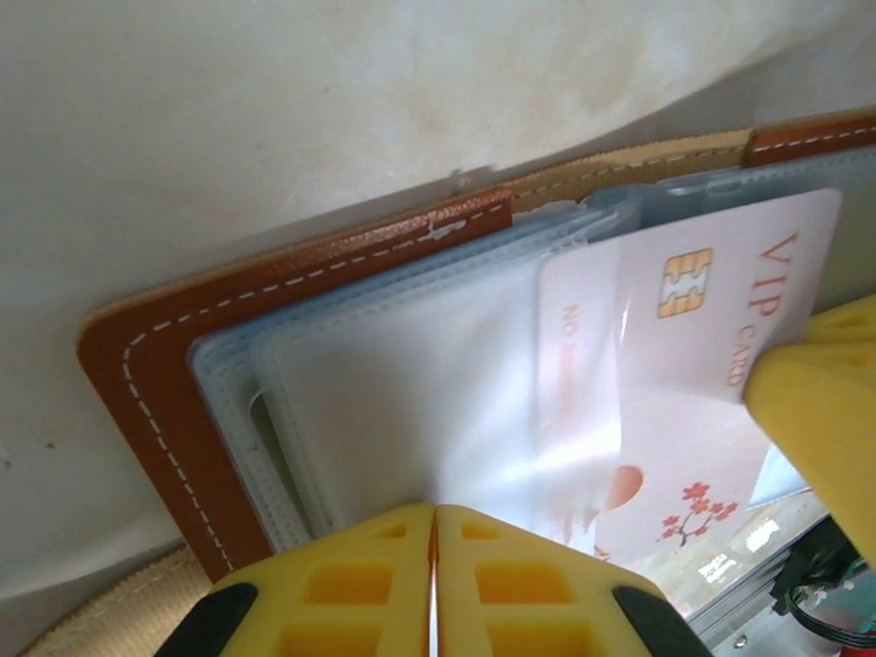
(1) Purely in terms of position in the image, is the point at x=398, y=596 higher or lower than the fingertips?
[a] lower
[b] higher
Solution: [a]
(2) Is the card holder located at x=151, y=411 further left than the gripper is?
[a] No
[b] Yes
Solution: [b]
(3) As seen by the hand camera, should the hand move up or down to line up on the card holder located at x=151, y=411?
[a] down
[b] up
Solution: [b]
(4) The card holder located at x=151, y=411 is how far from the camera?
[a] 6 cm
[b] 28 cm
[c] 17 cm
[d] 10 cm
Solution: [a]
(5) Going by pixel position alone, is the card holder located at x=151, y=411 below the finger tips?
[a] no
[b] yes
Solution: [a]
